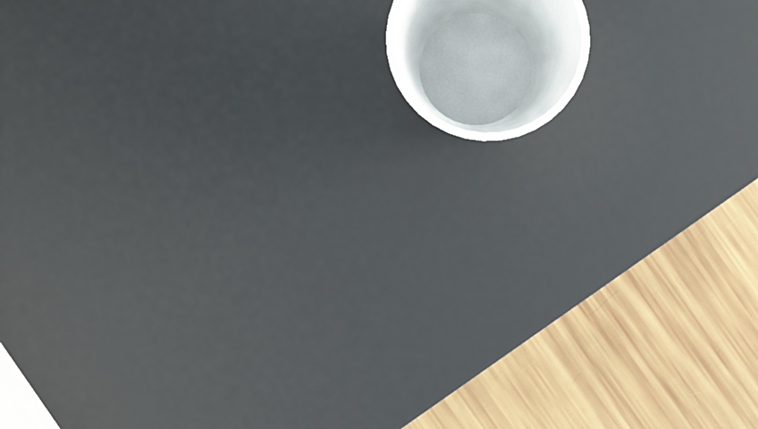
Input: What's the range from the camera to the cup seen at (488, 62)? A rough figure will do.
Output: Around 35 inches.
Input: I need to know if the spot at (711, 262) is closer than 100 inches to the camera. (yes/no)
Output: yes
Input: Identify whichever of the spot at (627, 423) and the spot at (428, 100) lies farther from the camera.
Output: I'd go with the spot at (627, 423).
Input: Compute the depth of the spot at (689, 119) in camera coordinates. A rough figure will do.
Output: The spot at (689, 119) sits about 35 inches away.
Input: The spot at (378, 200) is it farther from camera than the spot at (742, 251)? (yes/no)
Output: no
Input: Distance of the spot at (521, 54) from the lens? A rough figure will do.
Output: Estimated at 35 inches.
